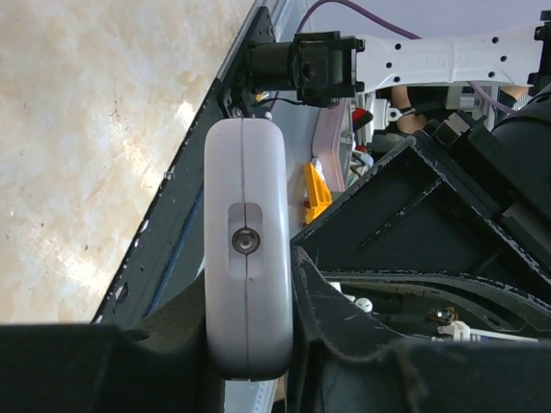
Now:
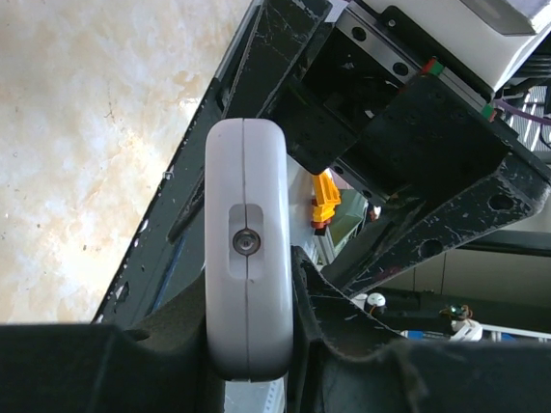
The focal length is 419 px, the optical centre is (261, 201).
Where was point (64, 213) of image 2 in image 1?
[67, 212]
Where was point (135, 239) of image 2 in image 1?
[135, 240]
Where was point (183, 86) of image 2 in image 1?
[186, 86]
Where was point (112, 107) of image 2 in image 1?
[117, 106]
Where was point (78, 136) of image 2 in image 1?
[83, 134]
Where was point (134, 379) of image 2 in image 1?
on the gripper
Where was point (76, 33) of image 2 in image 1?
[85, 29]
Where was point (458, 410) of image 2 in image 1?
on the gripper
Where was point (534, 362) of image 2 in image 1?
on the gripper
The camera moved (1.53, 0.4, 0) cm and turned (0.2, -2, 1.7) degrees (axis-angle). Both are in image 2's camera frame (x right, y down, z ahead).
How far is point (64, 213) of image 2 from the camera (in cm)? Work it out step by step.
In image 1: (67, 212)
Lens distortion: small
With the camera's turn undone = (67, 212) rotated by (-0.2, 2, -1.7) degrees = (85, 219)
Disparity in x = 85 - 64 = 21 px
Pixels from centre = 85 - 261 = -176 px
Depth = (focal length · move right - pixels from centre · move ahead) / disparity = (419 · 1.53 - (-176) · 0) / 21 = (641.07 - 0) / 21 = 641.07 / 21 = 30.5 cm
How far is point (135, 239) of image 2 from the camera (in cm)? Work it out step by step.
In image 1: (135, 240)
Lens distortion: small
With the camera's turn undone = (135, 240) rotated by (-0.2, 2, -1.7) degrees = (152, 245)
Disparity in x = 152 - 135 = 17 px
Pixels from centre = 152 - 261 = -109 px
Depth = (focal length · move right - pixels from centre · move ahead) / disparity = (419 · 1.53 - (-109) · 0) / 17 = (641.07 - 0) / 17 = 641.07 / 17 = 37.7 cm
